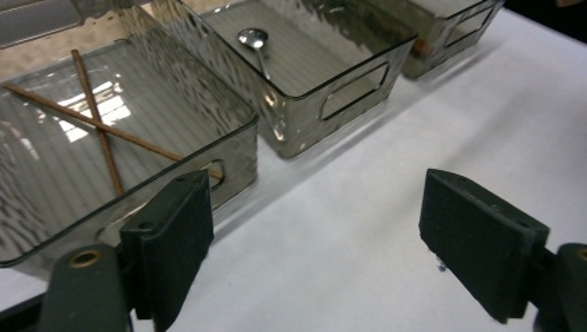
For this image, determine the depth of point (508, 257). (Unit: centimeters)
6.8 centimetres

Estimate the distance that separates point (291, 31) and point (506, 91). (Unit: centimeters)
27.0 centimetres

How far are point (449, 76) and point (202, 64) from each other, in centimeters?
29.0 centimetres

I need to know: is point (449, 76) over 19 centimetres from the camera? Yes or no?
yes

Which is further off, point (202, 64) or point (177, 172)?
point (202, 64)

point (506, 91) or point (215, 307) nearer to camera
point (215, 307)

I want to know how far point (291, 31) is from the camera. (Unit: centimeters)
38.6 centimetres

